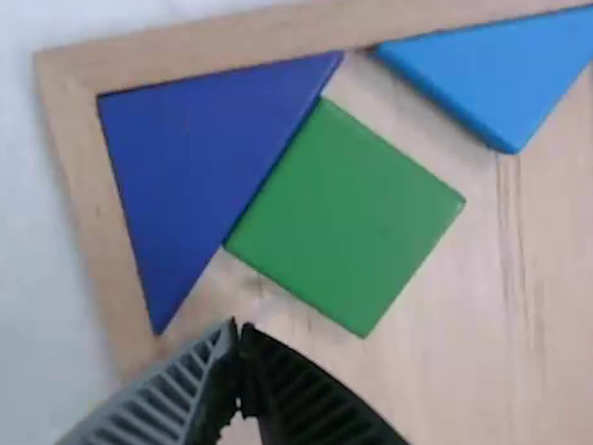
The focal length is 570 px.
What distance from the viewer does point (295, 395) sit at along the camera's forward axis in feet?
0.34

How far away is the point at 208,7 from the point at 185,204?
3.9cm

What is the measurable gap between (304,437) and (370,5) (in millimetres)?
78

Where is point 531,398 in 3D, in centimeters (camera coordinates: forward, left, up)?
(13.4, -5.4, -4.0)

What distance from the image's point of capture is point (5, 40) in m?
0.11

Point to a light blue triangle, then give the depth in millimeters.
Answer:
(501, 65), 112 millimeters

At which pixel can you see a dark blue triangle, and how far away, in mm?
(195, 174), 112 mm

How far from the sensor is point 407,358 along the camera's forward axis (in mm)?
131

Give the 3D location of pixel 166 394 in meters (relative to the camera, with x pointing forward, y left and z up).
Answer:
(0.102, 0.023, -0.031)

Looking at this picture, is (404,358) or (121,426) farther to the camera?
(404,358)

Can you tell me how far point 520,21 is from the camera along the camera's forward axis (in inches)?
4.37

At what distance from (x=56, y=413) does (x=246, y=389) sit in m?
0.05

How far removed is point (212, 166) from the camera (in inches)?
4.42

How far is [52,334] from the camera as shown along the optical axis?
0.13m

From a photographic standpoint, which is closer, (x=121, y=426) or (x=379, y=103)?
(x=121, y=426)

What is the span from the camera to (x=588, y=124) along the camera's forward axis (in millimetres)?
122

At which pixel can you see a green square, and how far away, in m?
(347, 213), 0.116 m

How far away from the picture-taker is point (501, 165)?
0.402 ft

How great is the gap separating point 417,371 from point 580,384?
0.123 feet

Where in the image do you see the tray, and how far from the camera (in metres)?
(68, 160), 0.110 metres
